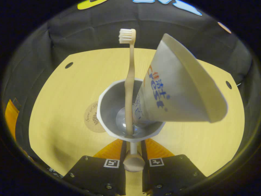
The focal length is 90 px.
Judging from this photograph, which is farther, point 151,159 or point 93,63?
point 93,63

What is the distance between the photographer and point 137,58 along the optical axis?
33.3 centimetres

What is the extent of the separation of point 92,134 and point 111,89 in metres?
0.167

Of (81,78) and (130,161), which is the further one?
(81,78)

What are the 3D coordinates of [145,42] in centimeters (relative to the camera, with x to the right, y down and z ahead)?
(8.6, -37.1, 41.5)

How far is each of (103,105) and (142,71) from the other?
0.769 ft

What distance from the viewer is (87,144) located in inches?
7.12

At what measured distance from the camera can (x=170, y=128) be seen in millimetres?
189

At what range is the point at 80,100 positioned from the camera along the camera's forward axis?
9.76 inches

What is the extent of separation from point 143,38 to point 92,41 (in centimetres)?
32.6

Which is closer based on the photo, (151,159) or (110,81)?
(151,159)

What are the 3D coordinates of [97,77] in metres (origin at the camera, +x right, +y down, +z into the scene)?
(-0.123, -0.086, 0.294)

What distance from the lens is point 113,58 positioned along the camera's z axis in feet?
1.132

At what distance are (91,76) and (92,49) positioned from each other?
0.361 meters

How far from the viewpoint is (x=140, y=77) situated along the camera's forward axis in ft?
0.913

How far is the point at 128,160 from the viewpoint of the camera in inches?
2.34

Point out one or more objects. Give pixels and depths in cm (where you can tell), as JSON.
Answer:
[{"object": "grey cup", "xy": [111, 103], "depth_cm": 12.4}, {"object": "wooden desktop", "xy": [61, 109], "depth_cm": 23.6}, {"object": "beige toothbrush", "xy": [129, 81], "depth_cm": 10.7}, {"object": "round brown coaster", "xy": [90, 117], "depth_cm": 22.0}, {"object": "grey toothpaste tube", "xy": [176, 89]}]

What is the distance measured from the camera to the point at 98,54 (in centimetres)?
38.2
